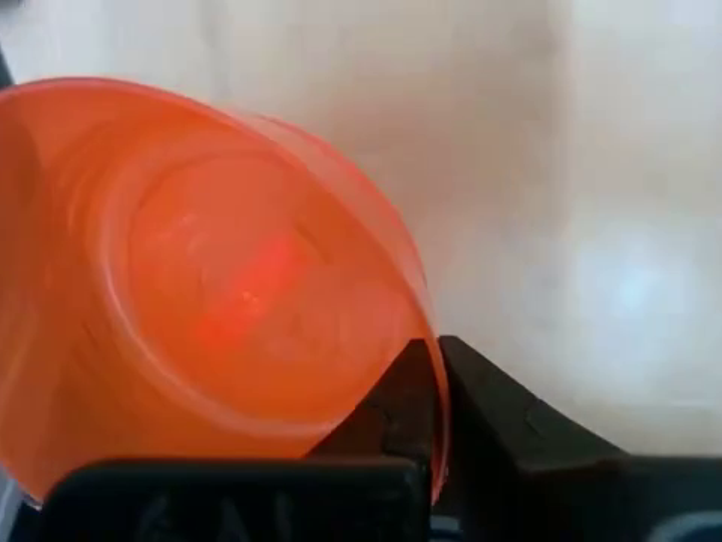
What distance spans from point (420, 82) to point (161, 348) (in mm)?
109

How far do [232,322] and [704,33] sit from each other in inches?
5.66

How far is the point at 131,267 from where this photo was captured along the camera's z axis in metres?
0.14

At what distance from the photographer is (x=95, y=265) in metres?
0.14

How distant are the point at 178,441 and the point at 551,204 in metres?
0.13

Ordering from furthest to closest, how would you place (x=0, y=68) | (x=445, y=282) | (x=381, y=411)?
(x=0, y=68)
(x=445, y=282)
(x=381, y=411)

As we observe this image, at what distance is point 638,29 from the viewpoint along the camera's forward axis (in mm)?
118

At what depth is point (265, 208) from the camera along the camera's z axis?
13.2 cm

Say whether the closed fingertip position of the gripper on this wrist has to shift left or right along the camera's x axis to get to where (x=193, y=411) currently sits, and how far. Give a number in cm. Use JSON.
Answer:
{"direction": "left", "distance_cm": 6.4}

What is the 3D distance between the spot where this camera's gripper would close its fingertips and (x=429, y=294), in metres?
0.06

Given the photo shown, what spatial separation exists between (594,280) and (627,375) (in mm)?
35

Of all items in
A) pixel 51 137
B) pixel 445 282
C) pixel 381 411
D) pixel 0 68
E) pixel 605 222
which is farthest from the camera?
pixel 0 68

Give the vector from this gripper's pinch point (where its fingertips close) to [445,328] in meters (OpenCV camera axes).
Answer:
(0.015, 0.001, 0.060)

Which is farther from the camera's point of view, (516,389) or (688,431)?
(688,431)

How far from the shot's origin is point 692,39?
115 mm

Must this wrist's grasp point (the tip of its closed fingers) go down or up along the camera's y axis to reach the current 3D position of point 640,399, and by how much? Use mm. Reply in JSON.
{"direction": "down", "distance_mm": 23}

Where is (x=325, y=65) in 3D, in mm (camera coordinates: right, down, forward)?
(-11, -62, 147)

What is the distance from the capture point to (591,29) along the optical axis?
121 millimetres

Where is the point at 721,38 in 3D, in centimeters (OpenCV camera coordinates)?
(8.7, -5.6, 11.3)

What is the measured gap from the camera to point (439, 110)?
141 mm

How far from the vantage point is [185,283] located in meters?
0.14

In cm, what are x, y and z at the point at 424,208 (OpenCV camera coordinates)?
(2.1, -2.0, 15.4)

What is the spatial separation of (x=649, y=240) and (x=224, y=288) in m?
0.12

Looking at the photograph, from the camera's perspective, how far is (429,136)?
14.5 cm

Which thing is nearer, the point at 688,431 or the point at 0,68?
the point at 688,431
